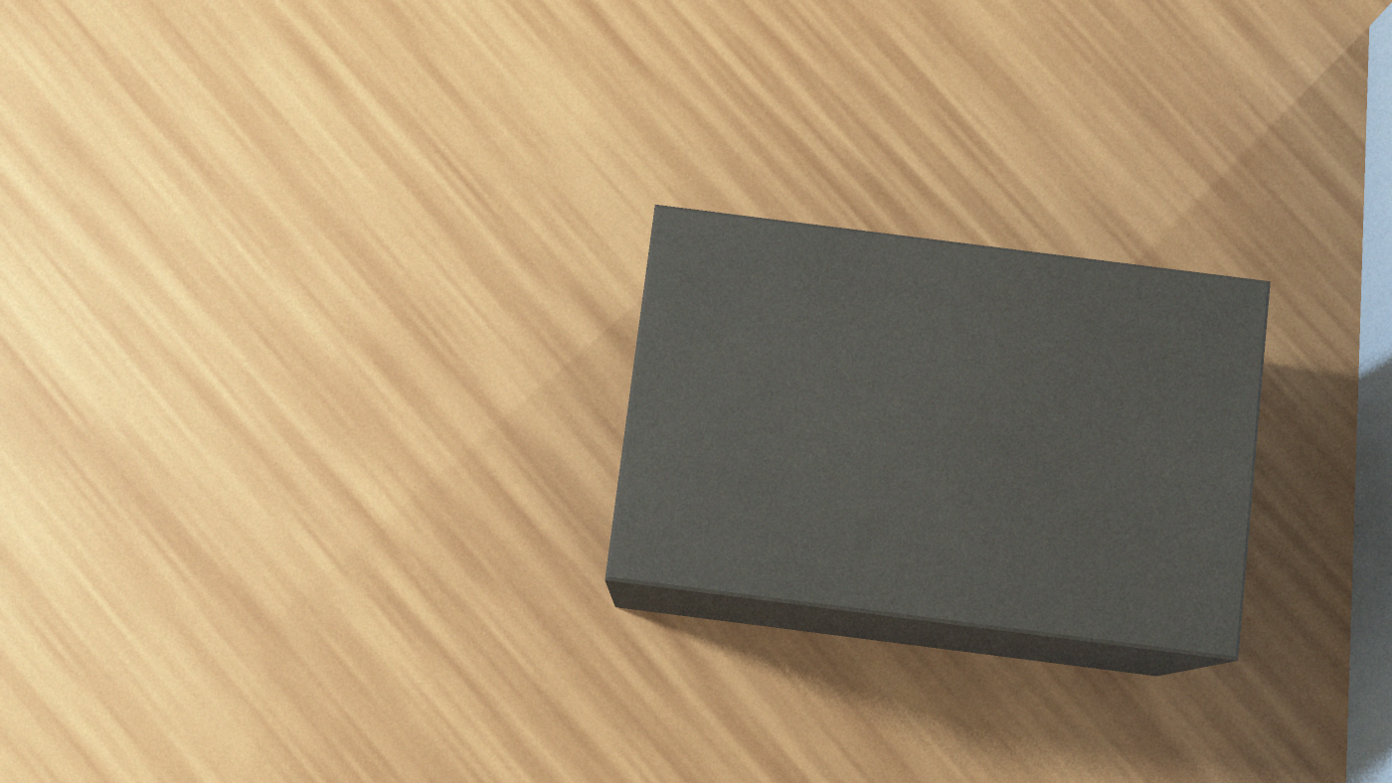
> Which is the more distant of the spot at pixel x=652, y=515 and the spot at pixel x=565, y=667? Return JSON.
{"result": "spot at pixel x=565, y=667"}
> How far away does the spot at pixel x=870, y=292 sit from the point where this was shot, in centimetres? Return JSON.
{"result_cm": 49.0}
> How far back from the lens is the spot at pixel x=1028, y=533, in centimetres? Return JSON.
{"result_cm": 48.1}
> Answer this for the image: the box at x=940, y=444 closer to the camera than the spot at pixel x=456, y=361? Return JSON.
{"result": true}
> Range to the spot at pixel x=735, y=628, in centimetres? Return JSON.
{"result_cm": 56.1}
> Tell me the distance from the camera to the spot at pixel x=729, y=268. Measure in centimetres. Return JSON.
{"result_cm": 49.1}
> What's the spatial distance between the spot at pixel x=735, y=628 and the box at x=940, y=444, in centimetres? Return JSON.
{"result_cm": 10.0}
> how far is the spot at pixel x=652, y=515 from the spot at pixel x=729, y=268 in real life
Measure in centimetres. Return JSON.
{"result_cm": 5.7}
